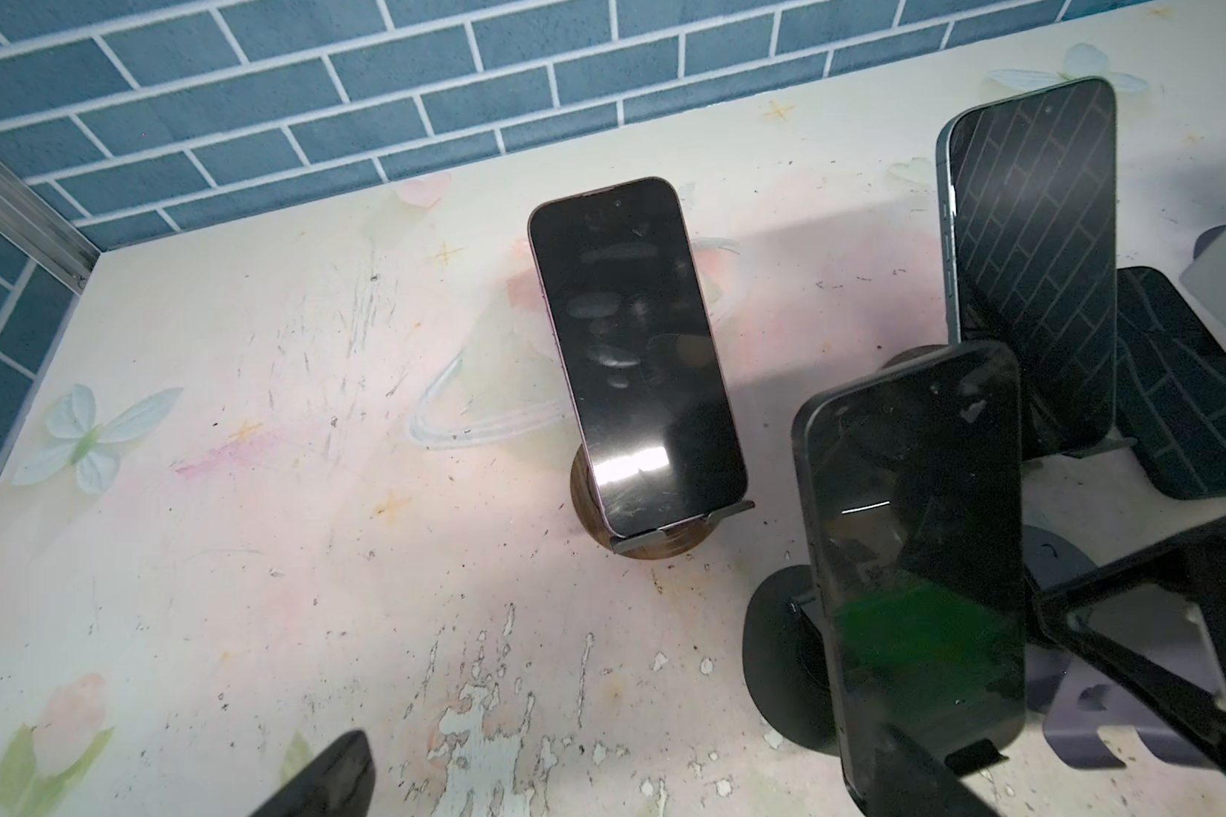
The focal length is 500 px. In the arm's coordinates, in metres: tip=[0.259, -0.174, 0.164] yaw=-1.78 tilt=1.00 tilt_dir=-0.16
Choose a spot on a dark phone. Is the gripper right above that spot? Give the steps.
Dark phone: at (902, 443)
Where the gripper would land: (635, 766)
Gap right in the image ≈ 0.084 m
Gap up in the image ≈ 0.074 m
Image right, in the arm's axes = (cos(yaw), sin(yaw)) = (cos(-1.78), sin(-1.78)) = (-0.208, -0.978)
Image up, in the arm's axes = (-sin(yaw), cos(yaw)) = (0.978, -0.208)
Move = gap right * image right + gap up * image up = 0.084 * (-0.208, -0.978) + 0.074 * (0.978, -0.208) = (0.055, -0.098) m
New position = tip + move = (0.259, -0.174) + (0.055, -0.098) = (0.314, -0.272) m
Distance to move = sqrt(0.055^2 + (-0.098)^2) = 0.112 m
Lined up (within 0.02 m)? 0.112 >= 0.02, so no
